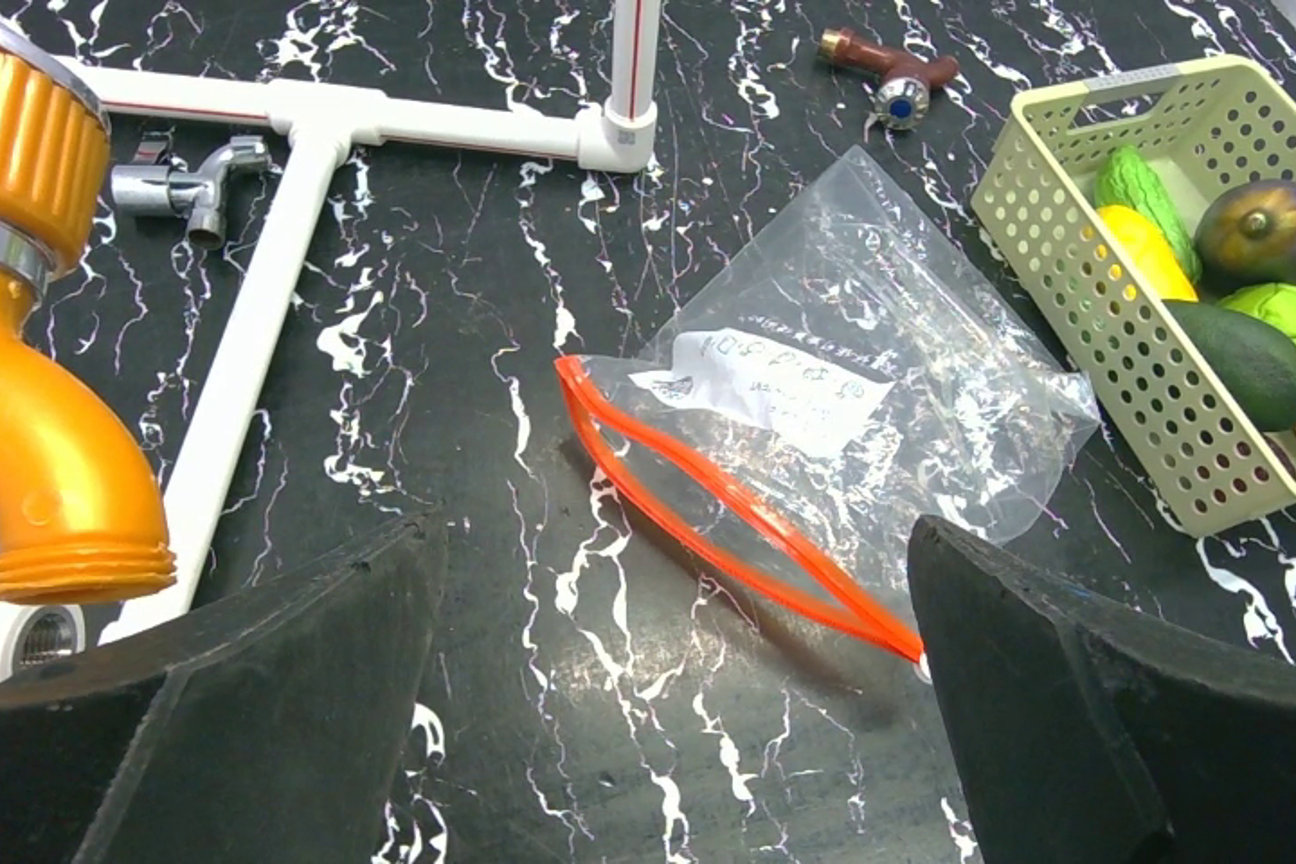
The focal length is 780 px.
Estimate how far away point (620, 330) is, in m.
0.469
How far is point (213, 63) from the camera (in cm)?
52.6
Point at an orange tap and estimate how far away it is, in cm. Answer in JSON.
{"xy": [40, 458], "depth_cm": 9.7}
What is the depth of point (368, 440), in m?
0.417
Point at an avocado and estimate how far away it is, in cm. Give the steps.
Location: (1259, 364)
Opposite edges: (1217, 374), (1276, 329)
Span in pixels = √((1276 − 1217)² + (374 − 329)²) = 74 px
Actual span ≈ 3.8 cm
Distance from the camera = focal length × actual span ÷ span in pixels = 780 × 3.8 ÷ 74 = 40.1 cm
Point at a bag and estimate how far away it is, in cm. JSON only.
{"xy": [845, 400], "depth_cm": 35.2}
